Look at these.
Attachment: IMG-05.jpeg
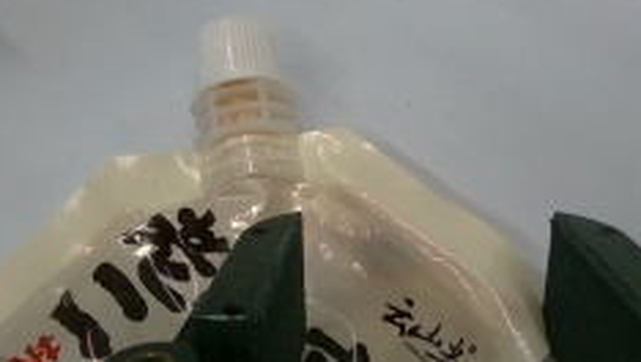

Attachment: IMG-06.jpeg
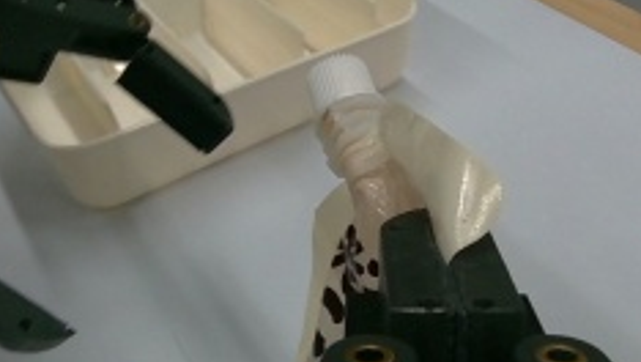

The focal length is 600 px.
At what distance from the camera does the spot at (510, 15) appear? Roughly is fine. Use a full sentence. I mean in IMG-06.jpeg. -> Judging by eye, the spot at (510, 15) is 446 millimetres from the camera.
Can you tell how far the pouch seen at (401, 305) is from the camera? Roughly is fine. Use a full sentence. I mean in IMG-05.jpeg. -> Measured from the camera, the pouch seen at (401, 305) is 106 millimetres away.
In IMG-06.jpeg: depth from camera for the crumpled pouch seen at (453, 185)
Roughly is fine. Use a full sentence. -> The crumpled pouch seen at (453, 185) lies at roughly 108 millimetres from the camera.
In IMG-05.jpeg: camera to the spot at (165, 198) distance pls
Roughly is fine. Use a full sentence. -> The z-distance from the camera to the spot at (165, 198) is 123 millimetres.
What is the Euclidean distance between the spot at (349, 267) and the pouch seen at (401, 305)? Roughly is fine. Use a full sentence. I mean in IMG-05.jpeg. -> The Euclidean distance from the spot at (349, 267) to the pouch seen at (401, 305) measures 12 millimetres.
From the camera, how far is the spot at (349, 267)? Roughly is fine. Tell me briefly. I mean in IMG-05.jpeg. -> The depth of the spot at (349, 267) is 106 millimetres.
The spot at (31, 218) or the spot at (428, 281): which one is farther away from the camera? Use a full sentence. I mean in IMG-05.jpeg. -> When the spot at (31, 218) and the spot at (428, 281) are compared by camera distance, the farther is the spot at (31, 218).
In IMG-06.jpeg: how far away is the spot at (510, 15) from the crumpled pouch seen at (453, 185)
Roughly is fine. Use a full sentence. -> Taking depth into account, the crumpled pouch seen at (453, 185) and the spot at (510, 15) are 380 millimetres apart.
